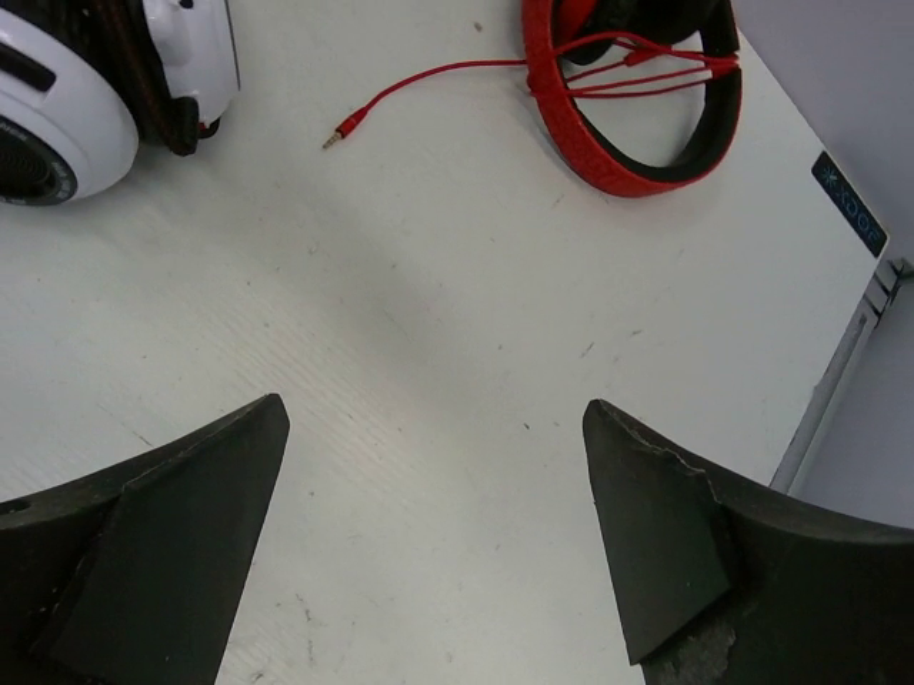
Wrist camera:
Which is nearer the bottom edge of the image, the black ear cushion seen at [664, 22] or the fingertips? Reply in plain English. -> The fingertips are closer to the bottom edge than the black ear cushion seen at [664, 22].
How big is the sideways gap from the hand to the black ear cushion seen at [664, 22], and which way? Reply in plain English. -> 14.5 cm to the right to line up with the black ear cushion seen at [664, 22].
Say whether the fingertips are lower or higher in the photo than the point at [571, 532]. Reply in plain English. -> In the photo, the fingertips appear higher than the point at [571, 532].
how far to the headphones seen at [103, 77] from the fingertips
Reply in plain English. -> I estimate 19.0 cm.
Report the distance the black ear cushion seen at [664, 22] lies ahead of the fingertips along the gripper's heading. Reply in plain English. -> It's 33.1 cm.
